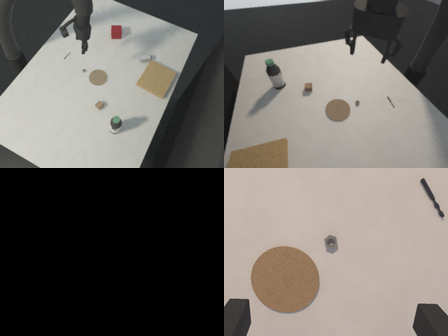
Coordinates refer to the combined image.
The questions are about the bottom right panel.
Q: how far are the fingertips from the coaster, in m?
0.234
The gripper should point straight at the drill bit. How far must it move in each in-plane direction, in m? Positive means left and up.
[-0.137, 0.018]
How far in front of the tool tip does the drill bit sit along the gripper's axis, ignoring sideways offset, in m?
0.218
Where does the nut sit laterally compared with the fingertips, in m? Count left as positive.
-0.017
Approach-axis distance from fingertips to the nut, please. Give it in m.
0.210
